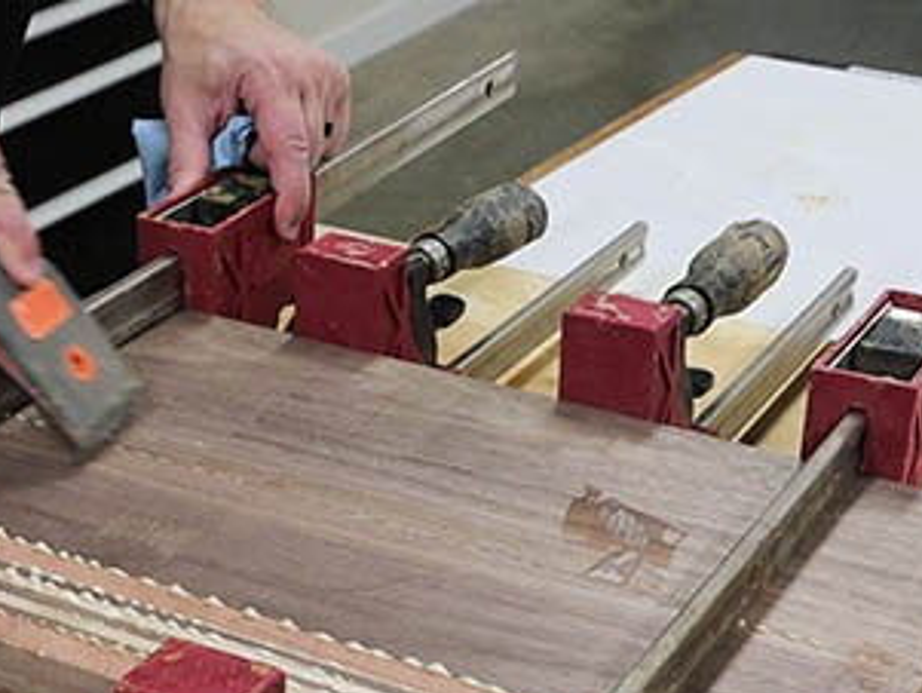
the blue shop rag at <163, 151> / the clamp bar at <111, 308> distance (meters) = 0.21
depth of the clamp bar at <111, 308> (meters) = 1.54
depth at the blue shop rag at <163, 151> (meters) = 1.72
